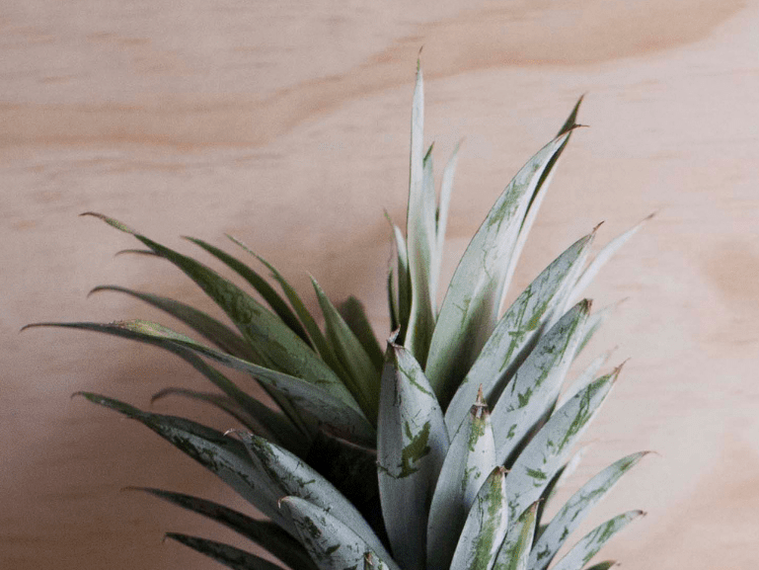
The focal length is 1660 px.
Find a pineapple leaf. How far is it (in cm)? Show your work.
Location: (419, 230)
Edges: (419, 59), (419, 364)
Span in pixels = 364 - 59 = 305 px
Physical span ≈ 9.1 cm
Distance from the camera = focal length × physical span / span in pixels = 1660 × 9.1 / 305 = 49.5 cm
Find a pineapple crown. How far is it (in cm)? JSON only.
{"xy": [405, 475], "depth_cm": 47.4}
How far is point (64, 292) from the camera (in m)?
0.593
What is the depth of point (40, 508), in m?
0.596
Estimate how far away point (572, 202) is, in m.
0.581
